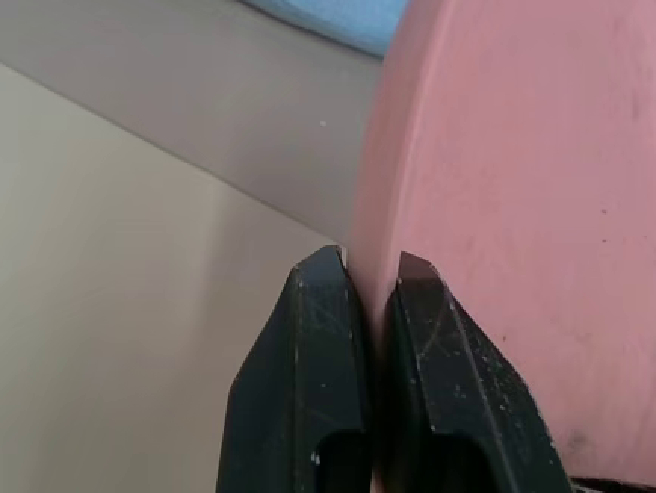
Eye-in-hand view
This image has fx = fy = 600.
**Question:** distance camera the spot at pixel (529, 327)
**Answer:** 5.7 inches

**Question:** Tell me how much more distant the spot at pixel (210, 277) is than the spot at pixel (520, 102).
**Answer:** 3.4 inches

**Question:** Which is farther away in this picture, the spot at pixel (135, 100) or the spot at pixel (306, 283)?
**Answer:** The spot at pixel (135, 100)

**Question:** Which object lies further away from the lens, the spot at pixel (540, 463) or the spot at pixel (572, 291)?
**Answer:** The spot at pixel (572, 291)

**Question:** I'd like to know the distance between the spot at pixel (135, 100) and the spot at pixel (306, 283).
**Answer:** 8.0 inches

